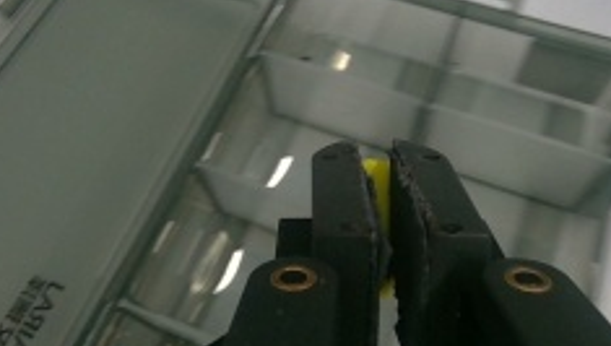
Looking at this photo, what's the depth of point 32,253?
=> Somewhere near 22.0 centimetres.
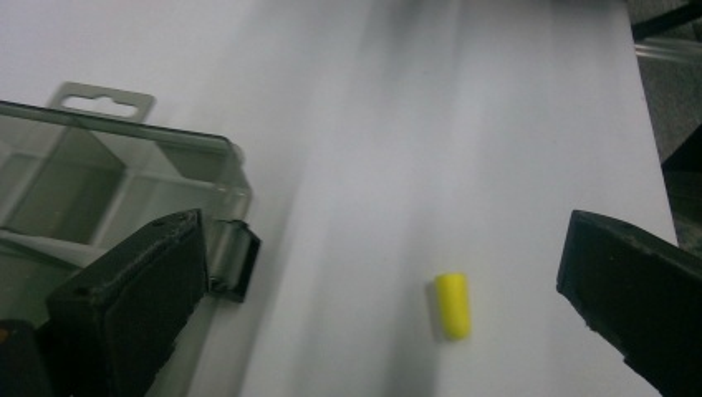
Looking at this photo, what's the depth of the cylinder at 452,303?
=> Somewhere near 13.9 centimetres.
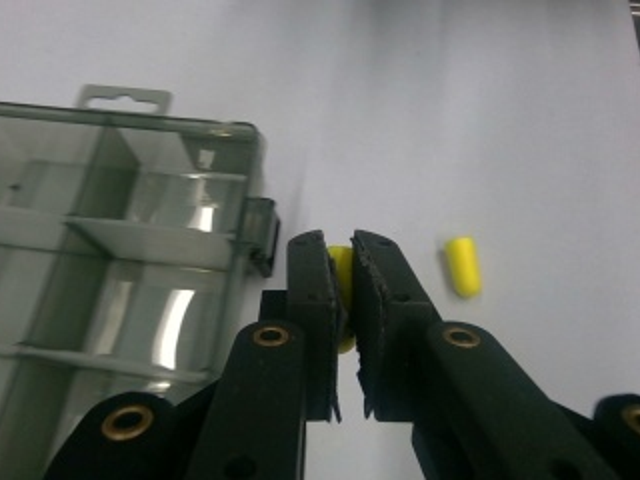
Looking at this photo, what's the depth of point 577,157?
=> Somewhere near 22.3 centimetres.
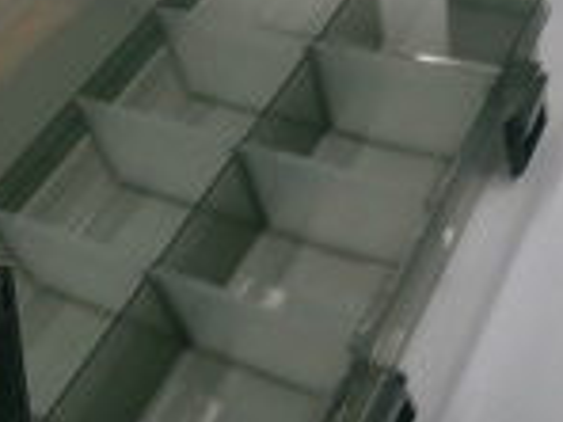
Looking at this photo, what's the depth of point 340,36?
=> Somewhere near 29.3 centimetres.
